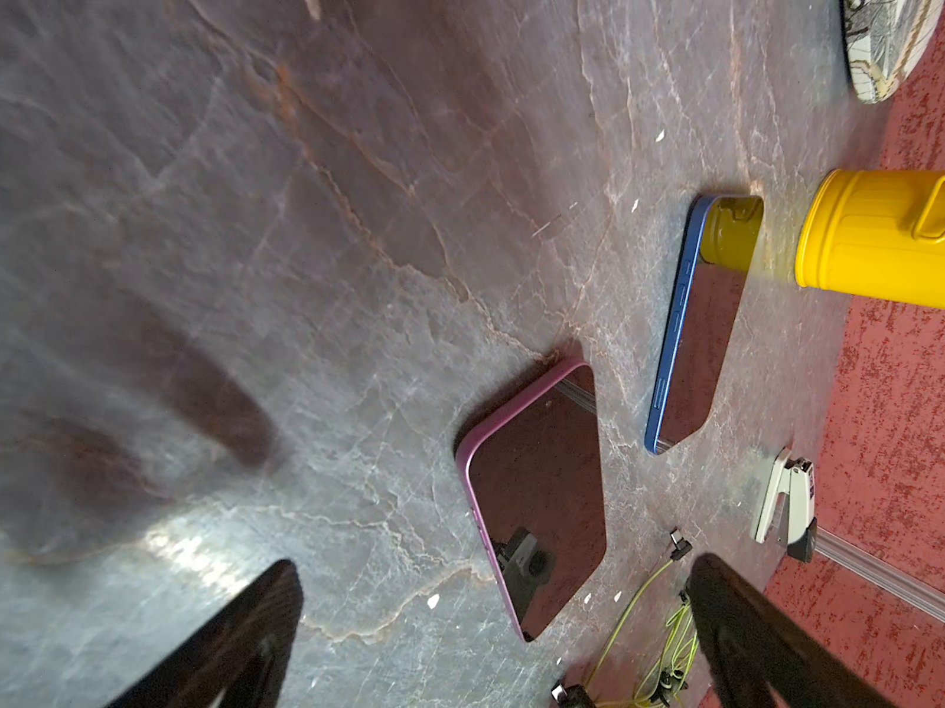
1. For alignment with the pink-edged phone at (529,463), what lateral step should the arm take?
Something like 0.014 meters to the right.
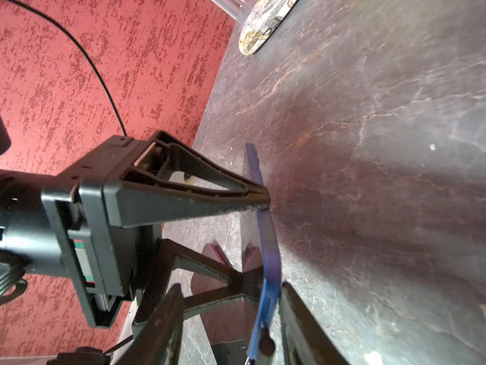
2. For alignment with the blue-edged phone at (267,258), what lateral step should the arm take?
Something like 0.017 meters to the right.
